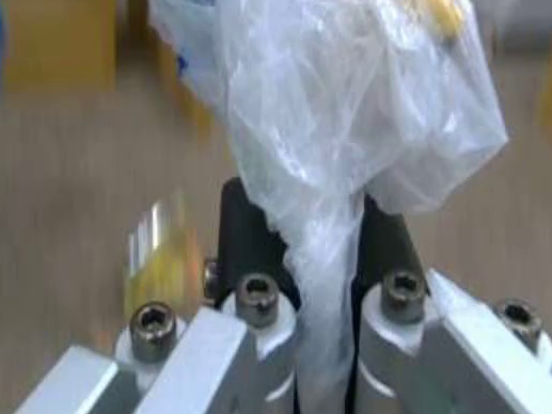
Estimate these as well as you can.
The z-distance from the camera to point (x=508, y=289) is 623 mm.
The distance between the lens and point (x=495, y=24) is 1192 mm.
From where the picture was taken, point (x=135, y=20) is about 887 mm away.
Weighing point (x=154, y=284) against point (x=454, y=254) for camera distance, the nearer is point (x=154, y=284).
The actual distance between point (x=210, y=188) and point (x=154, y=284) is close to 172 mm.
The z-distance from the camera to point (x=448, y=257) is 646 mm.
